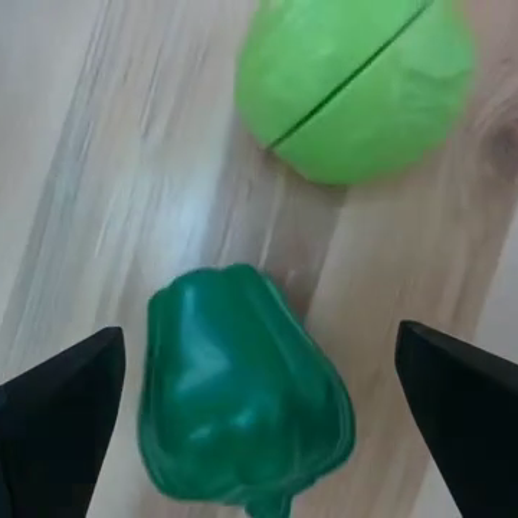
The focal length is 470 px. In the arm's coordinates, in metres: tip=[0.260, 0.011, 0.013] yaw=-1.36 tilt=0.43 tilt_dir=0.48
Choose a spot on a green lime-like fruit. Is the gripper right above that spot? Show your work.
Green lime-like fruit: pixel (356, 72)
Going straight down, the gripper lands at: (258, 345)
Gap right in the image ~ 0.021 m
Gap up in the image ~ 0.056 m
Image right, in the arm's axes = (cos(yaw), sin(yaw)) = (cos(-1.36), sin(-1.36)) = (0.209, -0.978)
Image up, in the arm's axes = (-sin(yaw), cos(yaw)) = (0.978, 0.209)
Move = gap right * image right + gap up * image up = 0.021 * (0.209, -0.978) + 0.056 * (0.978, 0.209) = (0.059, -0.009) m
Goal = tip + move = (0.260, 0.011) + (0.059, -0.009) = (0.319, 0.002) m
Distance to move = sqrt(0.059**2 + (-0.009)**2) = 0.060 m
Lined up (within 0.02 m)? 0.060 >= 0.02, so no
